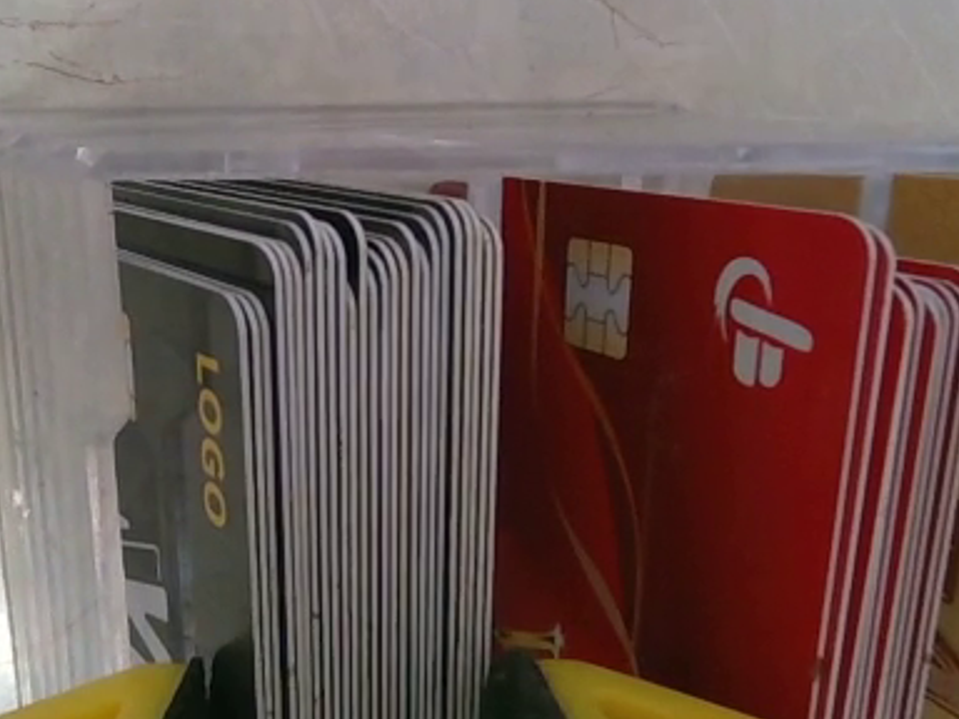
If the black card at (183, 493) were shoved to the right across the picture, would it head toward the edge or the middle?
The middle
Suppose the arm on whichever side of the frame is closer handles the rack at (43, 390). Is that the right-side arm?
No
